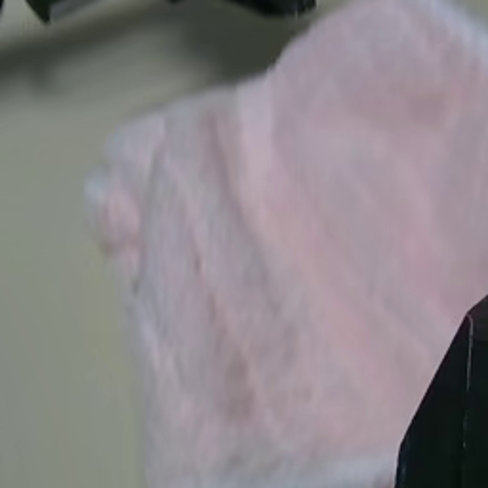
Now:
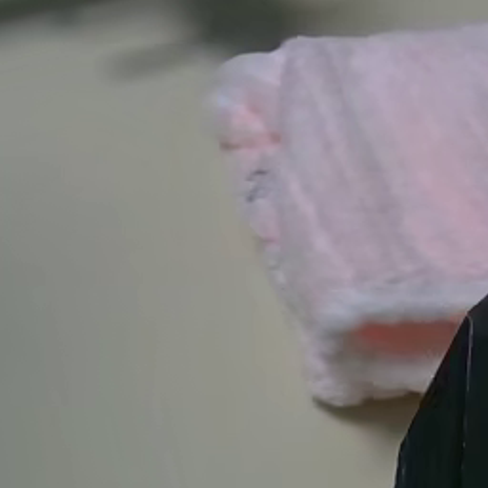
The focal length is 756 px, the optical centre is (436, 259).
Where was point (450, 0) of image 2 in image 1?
hidden
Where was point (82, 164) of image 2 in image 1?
out of view
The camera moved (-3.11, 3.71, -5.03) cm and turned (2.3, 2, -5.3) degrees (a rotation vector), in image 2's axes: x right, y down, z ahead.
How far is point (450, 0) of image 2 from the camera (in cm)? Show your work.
In image 1: hidden, so can't triangulate
Depth by eye: about 39.6 cm
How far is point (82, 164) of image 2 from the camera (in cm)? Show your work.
In image 1: out of view, so can't triangulate
Depth by eye: about 29.4 cm
